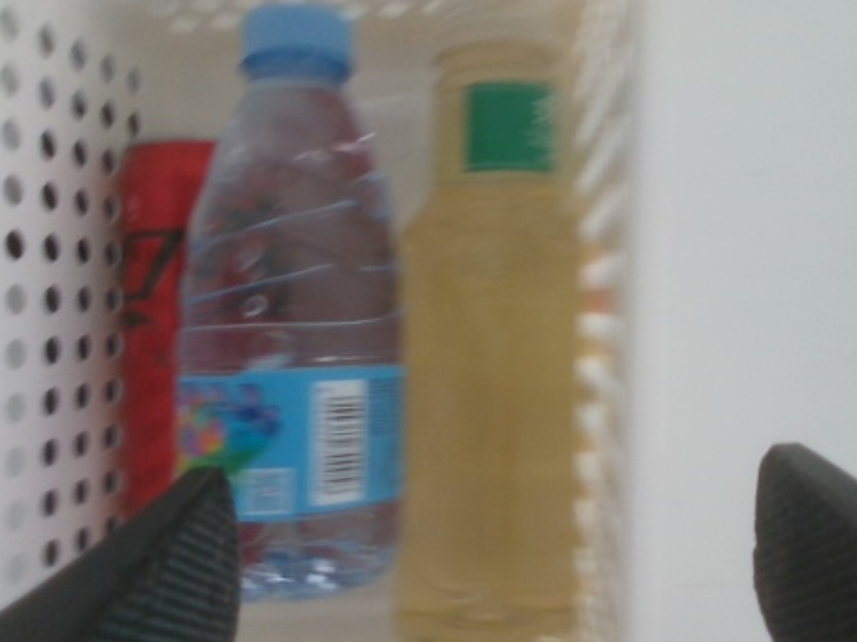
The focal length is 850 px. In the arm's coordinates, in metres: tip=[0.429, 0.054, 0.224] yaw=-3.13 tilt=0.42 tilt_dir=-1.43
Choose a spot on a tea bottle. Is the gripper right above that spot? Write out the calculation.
Tea bottle: pixel (486, 362)
Going straight down, the gripper lands at: (521, 433)
Error right in the picture ≈ -0.009 m
Error up in the picture ≈ 0.020 m
Picture right, in the arm's axes = (cos(yaw), sin(yaw)) = (cos(-3.13), sin(-3.13)) = (-1.000, -0.012)
Picture up, in the arm's axes = (-sin(yaw), cos(yaw)) = (0.012, -1.000)
Move = error right × picture right + error up × picture up = -0.009 × (-1.000, -0.012) + 0.020 × (0.012, -1.000) = (0.009, -0.020) m
Goal = tip + move = (0.429, 0.054) + (0.009, -0.020) = (0.438, 0.034) m
Length of the move = √(0.009² + (-0.020)²) = 0.022 m
Lined up (within 0.02 m)? 0.022 ≥ 0.02, so no
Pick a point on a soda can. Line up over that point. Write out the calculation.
Soda can: pixel (159, 322)
Going straight down, the gripper lands at: (521, 433)
Error right in the picture ≈ -0.120 m
Error up in the picture ≈ 0.036 m
Picture right, in the arm's axes = (cos(yaw), sin(yaw)) = (cos(-3.13), sin(-3.13)) = (-1.000, -0.012)
Picture up, in the arm's axes = (-sin(yaw), cos(yaw)) = (0.012, -1.000)
Move = error right × picture right + error up × picture up = -0.120 × (-1.000, -0.012) + 0.036 × (0.012, -1.000) = (0.120, -0.035) m
Goal = tip + move = (0.429, 0.054) + (0.120, -0.035) = (0.549, 0.019) m
Length of the move = √(0.120² + (-0.035)²) = 0.125 m
Lined up before the move (within 0.02 m)? 0.125 ≥ 0.02, so no
